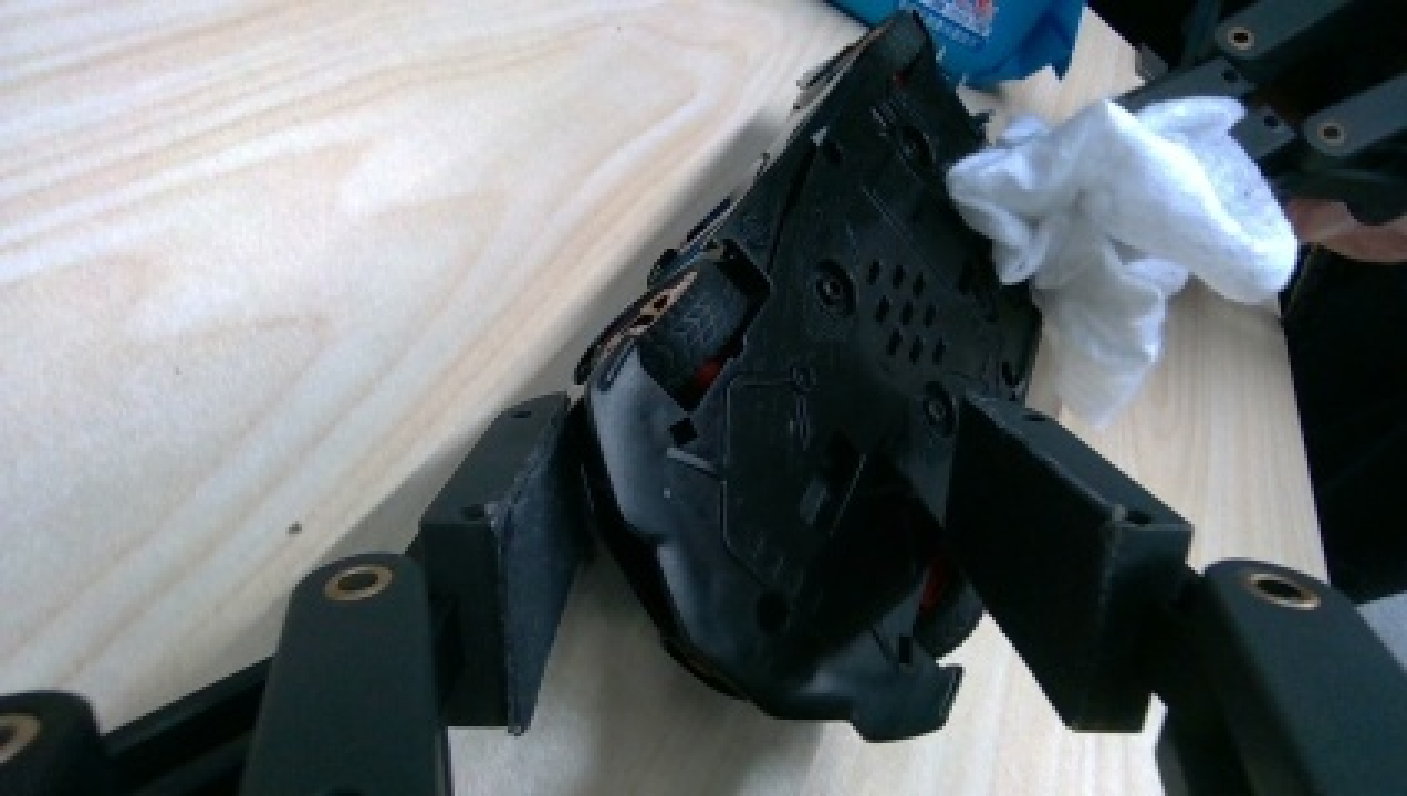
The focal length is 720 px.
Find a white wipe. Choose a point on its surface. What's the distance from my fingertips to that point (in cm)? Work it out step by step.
Where the fingertips would meet: pixel (764, 446), depth ≈ 11.4 cm
White wipe: pixel (1119, 203), depth ≈ 11.8 cm
Ahead = object depth - fingertip depth = 11.8 - 11.4 = 0.4 cm
Right of the fingertips ≈ 5.9 cm
Down from the fingertips ≈ -4.0 cm
Distance = sqrt(ahead^2 + right^2 + down^2) = sqrt(0.4^2 + 5.9^2 + (-4.0)^2) = 7.1 cm
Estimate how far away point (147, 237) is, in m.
0.10
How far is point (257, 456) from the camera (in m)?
0.09
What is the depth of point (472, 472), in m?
0.07
